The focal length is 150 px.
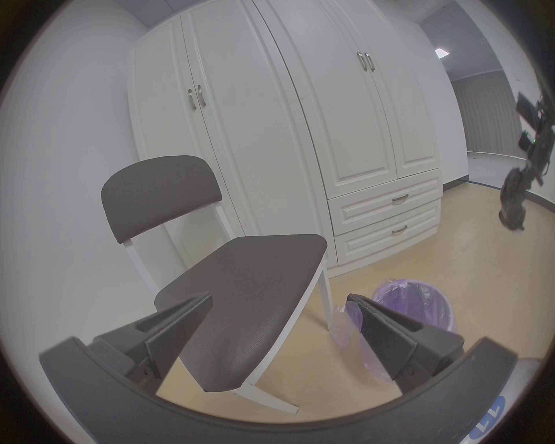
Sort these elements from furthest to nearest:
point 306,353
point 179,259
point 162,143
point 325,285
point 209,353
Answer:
1. point 179,259
2. point 162,143
3. point 306,353
4. point 325,285
5. point 209,353

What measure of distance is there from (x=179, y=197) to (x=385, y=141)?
34.54 inches

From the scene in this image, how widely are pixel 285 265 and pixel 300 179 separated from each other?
41.4cm

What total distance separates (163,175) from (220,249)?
1.008ft

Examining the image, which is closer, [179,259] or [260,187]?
[260,187]

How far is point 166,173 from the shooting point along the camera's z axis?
15.63 inches

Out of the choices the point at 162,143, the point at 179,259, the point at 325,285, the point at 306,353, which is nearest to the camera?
the point at 325,285

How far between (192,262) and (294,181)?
667mm

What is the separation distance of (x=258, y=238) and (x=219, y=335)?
32.7 cm

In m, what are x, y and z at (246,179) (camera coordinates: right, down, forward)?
(-0.127, -0.178, 0.604)

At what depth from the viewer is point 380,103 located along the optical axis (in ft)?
1.609

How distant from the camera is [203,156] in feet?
1.850

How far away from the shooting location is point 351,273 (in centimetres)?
76.9

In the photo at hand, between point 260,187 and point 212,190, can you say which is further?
point 260,187

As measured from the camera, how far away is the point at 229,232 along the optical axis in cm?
57.8

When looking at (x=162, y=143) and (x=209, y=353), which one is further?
(x=162, y=143)

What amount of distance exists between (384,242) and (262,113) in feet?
2.871

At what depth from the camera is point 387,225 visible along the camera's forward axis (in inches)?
26.86

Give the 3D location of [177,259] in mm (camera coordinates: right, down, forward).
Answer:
(-698, 262, 919)

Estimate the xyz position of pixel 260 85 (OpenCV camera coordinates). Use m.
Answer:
(-0.066, -0.558, 0.475)

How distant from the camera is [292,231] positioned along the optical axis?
2.242ft

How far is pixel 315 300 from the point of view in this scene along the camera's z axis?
68.3 cm

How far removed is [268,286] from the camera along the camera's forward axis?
25.5cm
